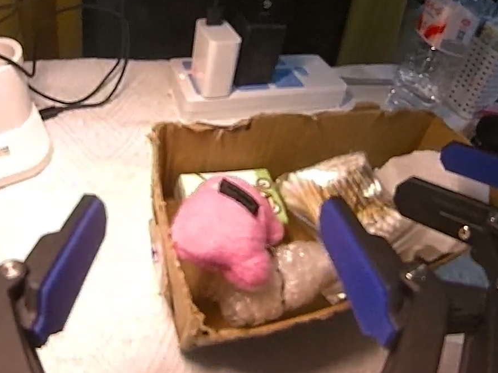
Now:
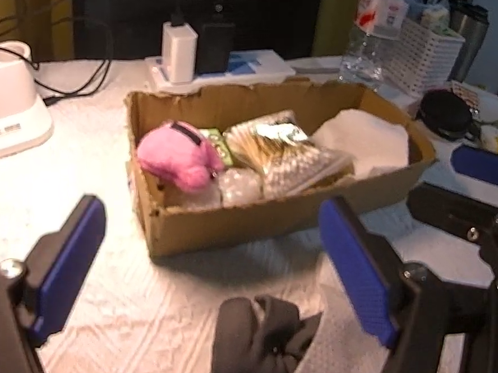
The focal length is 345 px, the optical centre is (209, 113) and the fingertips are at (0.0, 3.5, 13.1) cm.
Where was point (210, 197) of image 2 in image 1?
[269, 289]
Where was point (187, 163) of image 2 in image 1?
[244, 252]
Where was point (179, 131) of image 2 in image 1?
[231, 197]
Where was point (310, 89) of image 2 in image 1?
[380, 118]
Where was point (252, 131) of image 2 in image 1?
[318, 183]
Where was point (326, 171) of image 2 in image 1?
[405, 238]
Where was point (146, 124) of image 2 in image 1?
[176, 164]
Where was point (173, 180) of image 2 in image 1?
[223, 273]
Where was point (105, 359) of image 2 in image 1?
out of view
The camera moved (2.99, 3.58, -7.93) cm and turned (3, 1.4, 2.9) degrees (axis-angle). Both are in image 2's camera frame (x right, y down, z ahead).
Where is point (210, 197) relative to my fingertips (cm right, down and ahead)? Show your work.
Same point in image 1: (269, 289)
Lens distortion: too large to triangulate
Estimated depth: about 22.7 cm
Right of the camera: about 0.1 cm
Down from the camera: about 5.7 cm
From the fingertips = (right, down, depth) - fingertips = (0.1, 5.7, 22.7) - (0.0, 3.5, 13.1) = (0.1, 2.2, 9.6) cm
Between the fingers? no
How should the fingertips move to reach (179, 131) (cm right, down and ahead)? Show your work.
Same point in image 1: (231, 197)
Lens distortion: small
Corrected for the turn = (231, 197) rotated by (-3, -1.4, -2.9) degrees = (228, 215)
Parallax in y = 215 - 131 = 84 px
Pixels from centre = 215 - 113 = 102 px
Depth = (focal length * move down - pixels from centre * move ahead) / parallax = (345 * 3.58 - 102 * (-7.93)) / 84 = (1235.1 - (-808.86)) / 84 = 2043.96 / 84 = 24.3 cm
Right of the camera = (x - centre x) * depth / focal length = (179 - 209) * 24.3 / 345 = -2.1 cm
Down from the camera = (y - centre y) * depth / focal length = (131 - 113) * 24.3 / 345 = 1.3 cm
From the fingertips = (right, down, depth) - fingertips = (-2.1, 1.3, 24.3) - (0.0, 3.5, 13.1) = (-2.1, -2.2, 11.2) cm
Between the fingers? no
